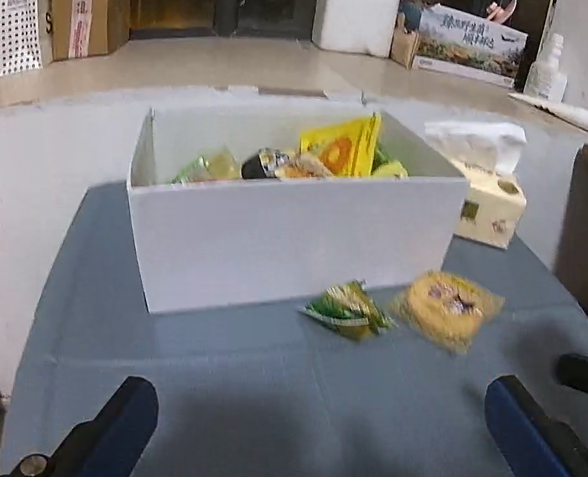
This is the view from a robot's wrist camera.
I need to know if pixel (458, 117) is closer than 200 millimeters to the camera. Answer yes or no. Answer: No
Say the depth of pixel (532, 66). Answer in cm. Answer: Pixel (532, 66) sits about 75.4 centimeters away.
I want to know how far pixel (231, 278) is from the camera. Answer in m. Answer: Close to 0.326 meters.
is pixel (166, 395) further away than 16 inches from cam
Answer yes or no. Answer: No
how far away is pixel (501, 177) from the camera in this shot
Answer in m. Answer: The depth is 0.448 meters.
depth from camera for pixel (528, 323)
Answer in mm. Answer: 356 millimeters or so.
